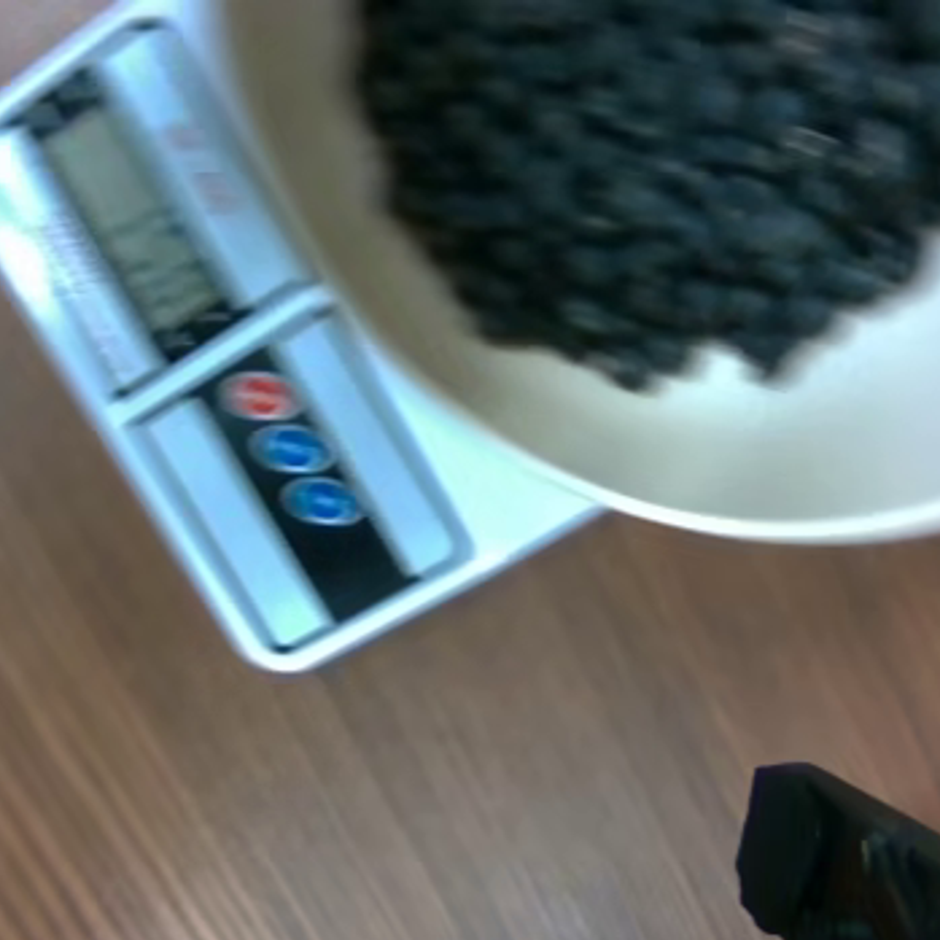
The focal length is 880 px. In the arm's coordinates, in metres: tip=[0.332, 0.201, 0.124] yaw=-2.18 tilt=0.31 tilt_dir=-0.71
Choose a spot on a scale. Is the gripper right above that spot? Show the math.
Scale: at (340, 502)
Where the gripper would land: (333, 571)
Gap right in the image: about 0.002 m
Gap up in the image: about 0.017 m
Image right, in the arm's axes = (cos(yaw), sin(yaw)) = (cos(-2.18), sin(-2.18)) = (-0.572, -0.820)
Image up, in the arm's axes = (-sin(yaw), cos(yaw)) = (0.820, -0.572)
Move = gap right * image right + gap up * image up = 0.002 * (-0.572, -0.820) + 0.017 * (0.820, -0.572) = (0.013, -0.011) m
Target = tip + move = (0.332, 0.201) + (0.013, -0.011) = (0.345, 0.190) m
Distance to move = sqrt(0.013^2 + (-0.011)^2) = 0.017 m
Lined up (within 0.02 m)? 0.017 < 0.02, so yes
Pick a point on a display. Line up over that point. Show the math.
Display: at (149, 251)
Where the gripper would land: (333, 571)
Gap right in the image: about -0.042 m
Gap up in the image: about 0.074 m
Image right, in the arm's axes = (cos(yaw), sin(yaw)) = (cos(-2.18), sin(-2.18)) = (-0.572, -0.820)
Image up, in the arm's axes = (-sin(yaw), cos(yaw)) = (0.820, -0.572)
Move = gap right * image right + gap up * image up = -0.042 * (-0.572, -0.820) + 0.074 * (0.820, -0.572) = (0.085, -0.008) m
Target = tip + move = (0.332, 0.201) + (0.085, -0.008) = (0.417, 0.193) m
Distance to move = sqrt(0.085^2 + (-0.008)^2) = 0.085 m
Lined up before moving (within 0.02 m)? 0.085 >= 0.02, so no
